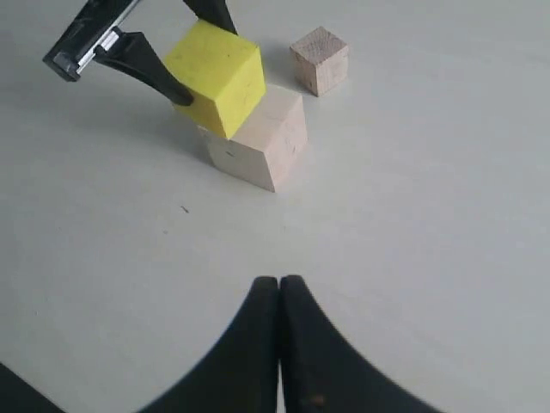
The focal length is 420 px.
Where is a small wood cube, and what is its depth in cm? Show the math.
Pixel: (320, 53)
Edges: (297, 76), (345, 44)
Size in the image = √((345 - 297)² + (76 - 44)²) = 58 px
Real size ≈ 7.2 cm
Depth = focal length · real size / size in the image = 420 · 7.2 / 58 = 52.1 cm
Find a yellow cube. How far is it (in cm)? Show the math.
Pixel: (218, 64)
Edges: (187, 115), (242, 38)
Size in the image = √((242 - 187)² + (115 - 38)²) = 95 px
Real size ≈ 8.3 cm
Depth = focal length · real size / size in the image = 420 · 8.3 / 95 = 36.7 cm
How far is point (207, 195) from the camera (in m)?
0.476
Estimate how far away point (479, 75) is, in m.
0.501
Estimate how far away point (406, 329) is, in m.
0.369
